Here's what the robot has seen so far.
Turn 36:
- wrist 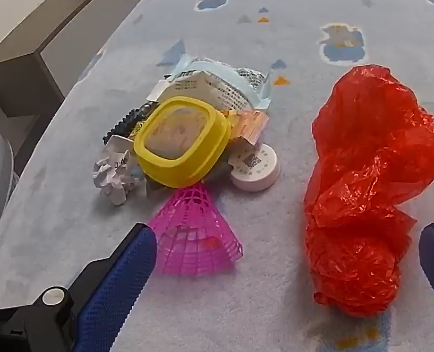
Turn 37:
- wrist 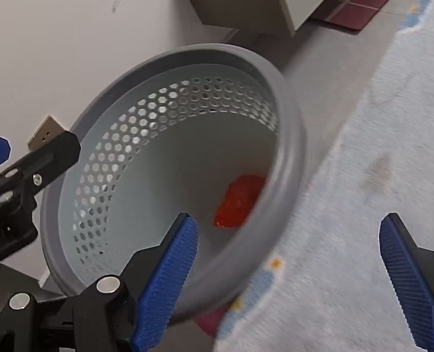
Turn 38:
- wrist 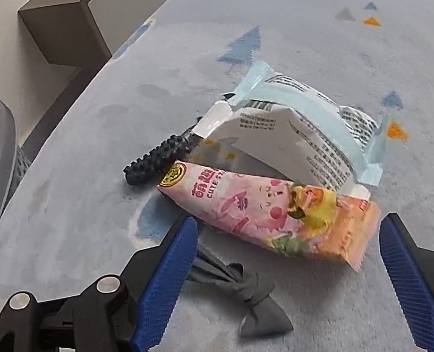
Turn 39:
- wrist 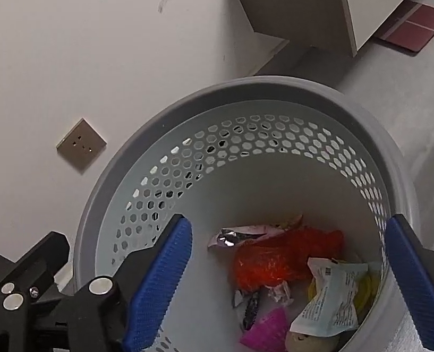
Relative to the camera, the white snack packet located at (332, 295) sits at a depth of 34 cm.
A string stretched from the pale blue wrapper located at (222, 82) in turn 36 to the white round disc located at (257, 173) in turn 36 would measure 9 cm.
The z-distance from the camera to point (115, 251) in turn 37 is 36 cm.
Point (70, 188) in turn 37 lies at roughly 33 cm from the camera.
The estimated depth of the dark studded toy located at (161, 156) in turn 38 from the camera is 21 cm.
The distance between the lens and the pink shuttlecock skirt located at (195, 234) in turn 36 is 20 cm.
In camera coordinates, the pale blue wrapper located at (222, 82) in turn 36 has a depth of 27 cm.
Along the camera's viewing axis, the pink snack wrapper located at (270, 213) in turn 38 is 16 cm out.
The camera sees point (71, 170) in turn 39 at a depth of 68 cm.
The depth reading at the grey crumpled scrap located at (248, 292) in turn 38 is 15 cm.
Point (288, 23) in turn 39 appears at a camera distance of 67 cm.
